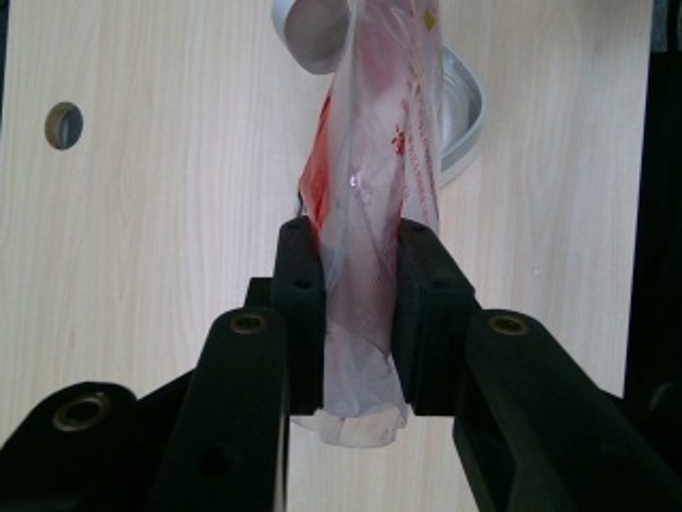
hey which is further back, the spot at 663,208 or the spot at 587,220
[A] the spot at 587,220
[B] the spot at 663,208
B
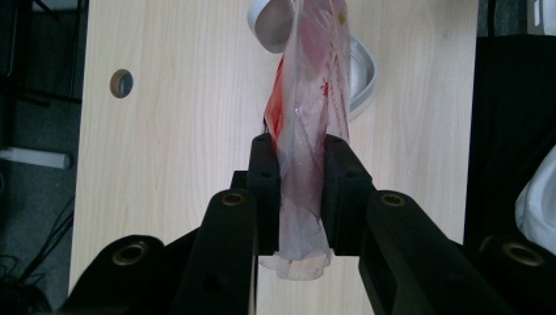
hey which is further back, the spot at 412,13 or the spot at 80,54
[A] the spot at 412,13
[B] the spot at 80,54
B
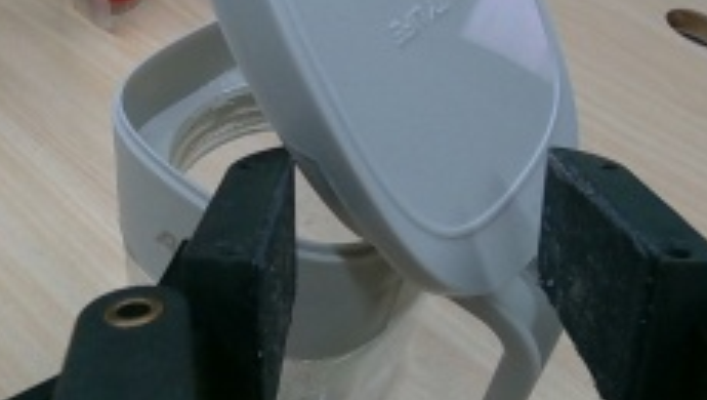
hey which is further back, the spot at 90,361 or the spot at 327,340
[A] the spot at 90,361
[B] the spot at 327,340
B
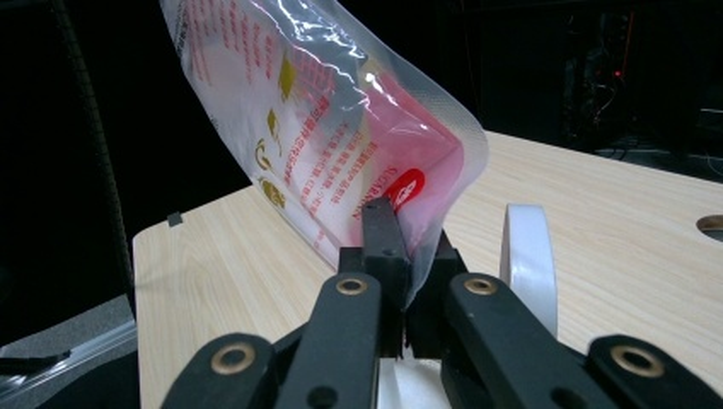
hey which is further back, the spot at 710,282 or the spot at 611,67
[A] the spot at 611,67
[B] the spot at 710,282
A
